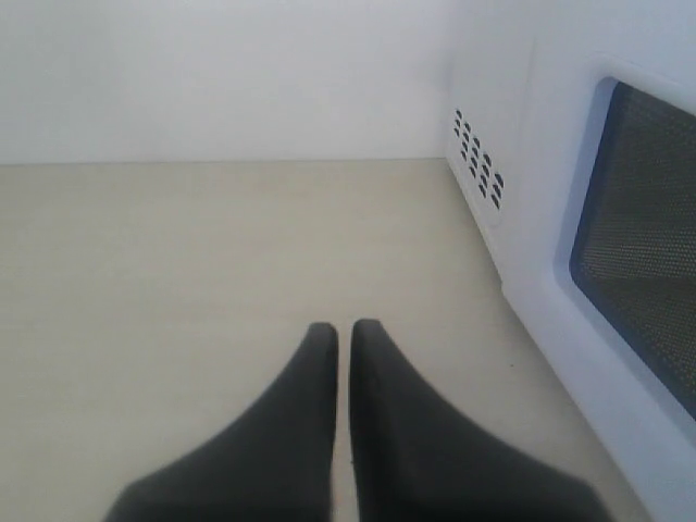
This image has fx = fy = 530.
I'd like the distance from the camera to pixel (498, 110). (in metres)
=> Around 0.442 m
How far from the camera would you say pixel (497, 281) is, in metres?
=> Around 0.457 m
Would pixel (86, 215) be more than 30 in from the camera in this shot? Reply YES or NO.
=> NO
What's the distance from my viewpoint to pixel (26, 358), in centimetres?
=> Around 37.8 cm
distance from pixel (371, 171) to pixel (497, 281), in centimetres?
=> Around 23.8 cm
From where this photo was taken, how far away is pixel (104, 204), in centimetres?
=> Around 56.7 cm
